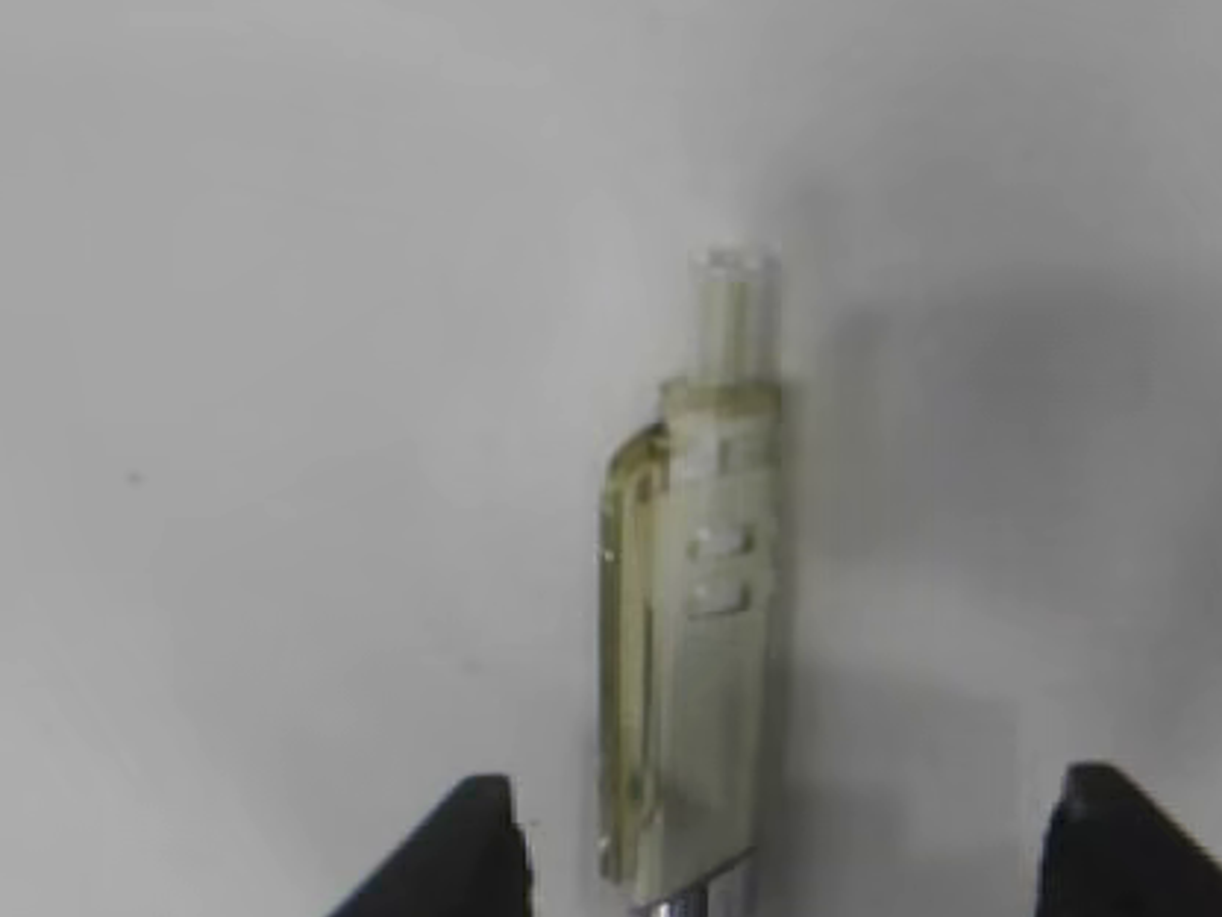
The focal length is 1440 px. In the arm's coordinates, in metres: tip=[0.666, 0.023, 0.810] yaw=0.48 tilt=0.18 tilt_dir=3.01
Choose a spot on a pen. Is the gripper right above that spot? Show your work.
Pen: at (691, 827)
Going straight down, the gripper lands at: (793, 728)
Error right in the image ≈ -0.008 m
Error up in the image ≈ -0.006 m
Image right, in the arm's axes = (cos(yaw), sin(yaw)) = (cos(0.48), sin(0.48)) = (0.887, 0.462)
Image up, in the arm's axes = (-sin(yaw), cos(yaw)) = (-0.462, 0.887)
Move = error right × image right + error up × image up = -0.008 × (0.887, 0.462) + (-0.006) × (-0.462, 0.887) = (-0.004, -0.009) m
Goal = tip + move = (0.666, 0.023) + (-0.004, -0.009) = (0.662, 0.014) m
Length of the move = √((-0.004)² + (-0.009)²) = 0.010 m
Lined up (within 0.02 m)? 0.010 < 0.02, so yes
